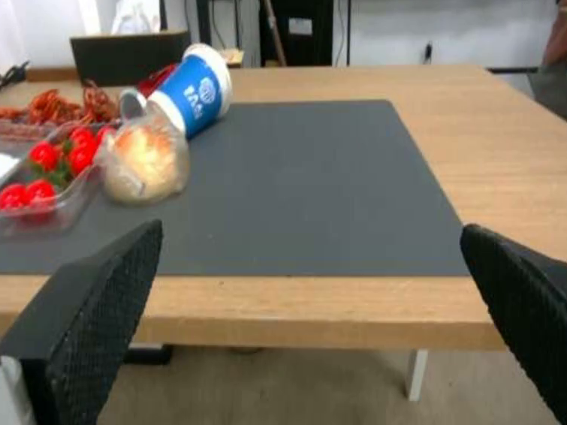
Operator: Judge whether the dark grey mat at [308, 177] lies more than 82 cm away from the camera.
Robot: no
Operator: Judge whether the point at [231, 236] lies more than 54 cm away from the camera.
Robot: no
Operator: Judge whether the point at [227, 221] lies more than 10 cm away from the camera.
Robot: yes
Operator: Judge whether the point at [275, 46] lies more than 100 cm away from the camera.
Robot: yes
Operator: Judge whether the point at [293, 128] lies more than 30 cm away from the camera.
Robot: yes
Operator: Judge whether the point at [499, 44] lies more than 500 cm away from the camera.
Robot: no
